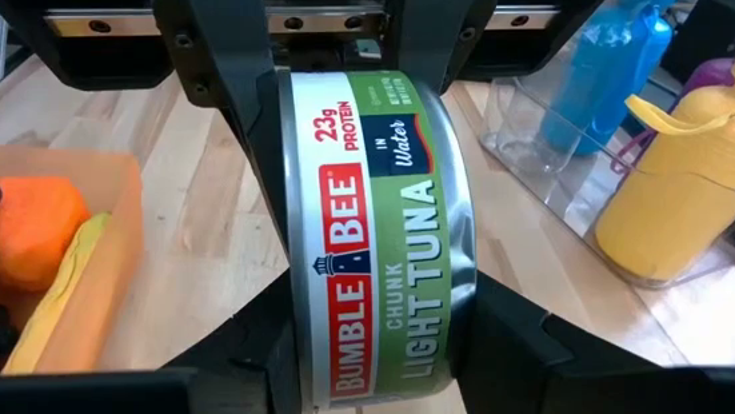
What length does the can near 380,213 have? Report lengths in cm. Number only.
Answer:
7.2
